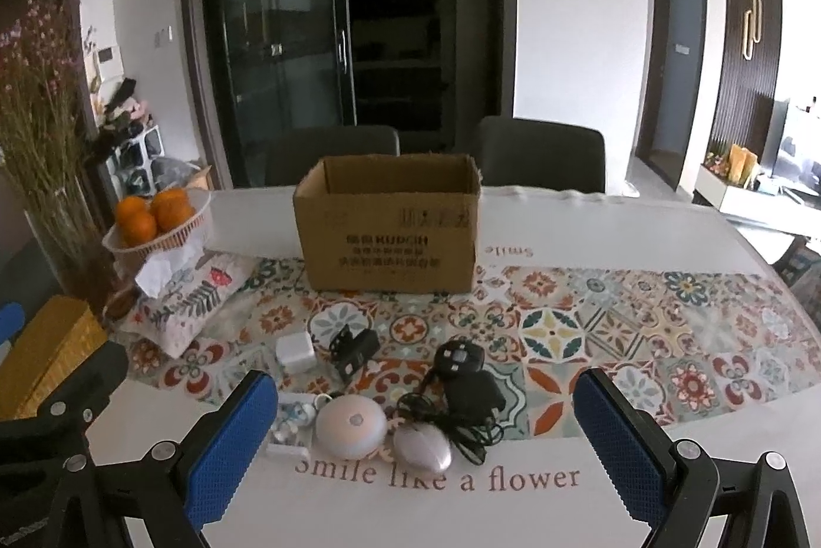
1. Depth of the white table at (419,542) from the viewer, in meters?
0.250 meters
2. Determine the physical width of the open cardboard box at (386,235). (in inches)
9.0 inches
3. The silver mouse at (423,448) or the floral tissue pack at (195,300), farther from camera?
The floral tissue pack
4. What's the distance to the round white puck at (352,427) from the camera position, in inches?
12.4 inches
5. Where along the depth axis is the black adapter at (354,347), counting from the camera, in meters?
0.402 meters
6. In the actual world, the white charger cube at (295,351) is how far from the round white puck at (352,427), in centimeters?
12.5 centimeters
